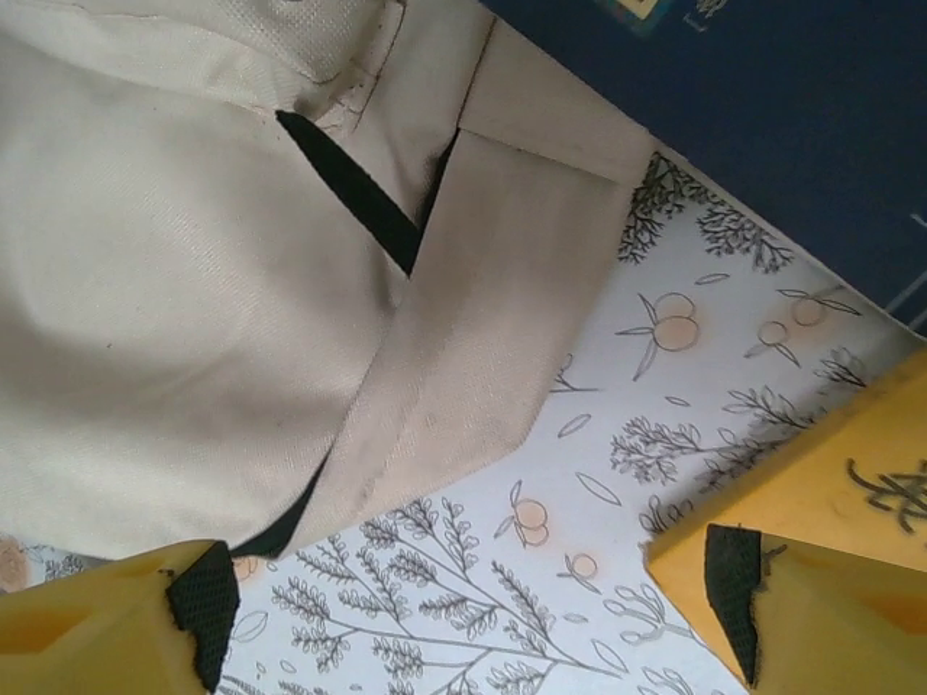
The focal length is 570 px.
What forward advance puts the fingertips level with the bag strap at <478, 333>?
6.3 cm more.
